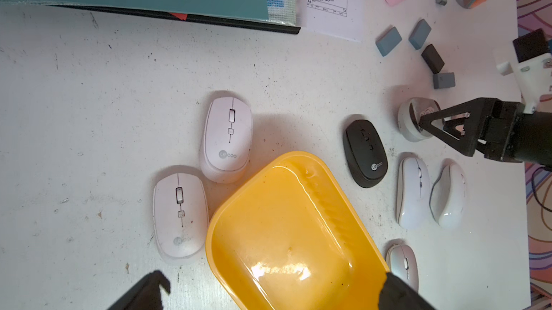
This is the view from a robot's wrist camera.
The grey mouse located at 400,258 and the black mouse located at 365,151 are 18 centimetres apart.
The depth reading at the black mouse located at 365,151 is 35 centimetres.
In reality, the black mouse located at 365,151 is 6 centimetres wide.
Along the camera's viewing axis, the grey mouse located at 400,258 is 39 centimetres out.
